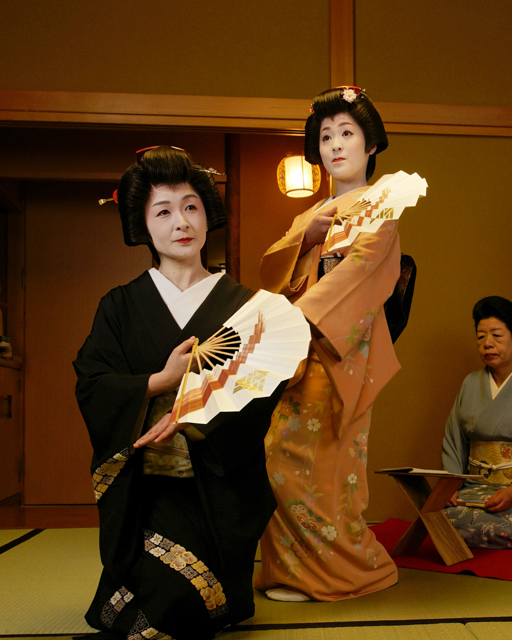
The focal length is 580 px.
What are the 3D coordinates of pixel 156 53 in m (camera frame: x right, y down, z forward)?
(-0.58, -1.55, 3.37)

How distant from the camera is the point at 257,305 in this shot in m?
1.54

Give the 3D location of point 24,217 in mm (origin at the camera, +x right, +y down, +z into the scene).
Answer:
(-2068, -918, 5199)

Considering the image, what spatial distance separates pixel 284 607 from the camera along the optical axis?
1838 mm

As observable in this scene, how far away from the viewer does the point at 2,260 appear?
5.12 metres

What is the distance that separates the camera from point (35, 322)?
514 centimetres

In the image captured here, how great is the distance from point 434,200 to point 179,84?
164cm

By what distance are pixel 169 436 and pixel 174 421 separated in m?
0.08

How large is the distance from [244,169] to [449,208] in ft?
7.52

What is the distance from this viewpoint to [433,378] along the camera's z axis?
3.38m

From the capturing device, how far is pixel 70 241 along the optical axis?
5.21 m

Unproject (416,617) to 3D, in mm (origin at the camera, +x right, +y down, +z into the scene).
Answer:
(474, 878, 1718)

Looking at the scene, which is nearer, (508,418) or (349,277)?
(349,277)

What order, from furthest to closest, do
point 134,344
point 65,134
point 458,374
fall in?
point 65,134 > point 458,374 > point 134,344

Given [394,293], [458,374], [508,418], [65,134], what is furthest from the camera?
[65,134]

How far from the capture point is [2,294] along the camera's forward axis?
5121mm

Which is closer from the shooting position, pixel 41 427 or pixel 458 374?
pixel 458 374

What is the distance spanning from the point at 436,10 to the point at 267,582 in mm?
3364

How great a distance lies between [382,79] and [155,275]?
2.33m

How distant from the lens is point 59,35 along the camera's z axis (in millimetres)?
3348

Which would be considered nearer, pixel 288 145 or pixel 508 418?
pixel 508 418

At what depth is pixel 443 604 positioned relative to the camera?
6.10 feet

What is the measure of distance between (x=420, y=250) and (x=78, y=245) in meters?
3.14
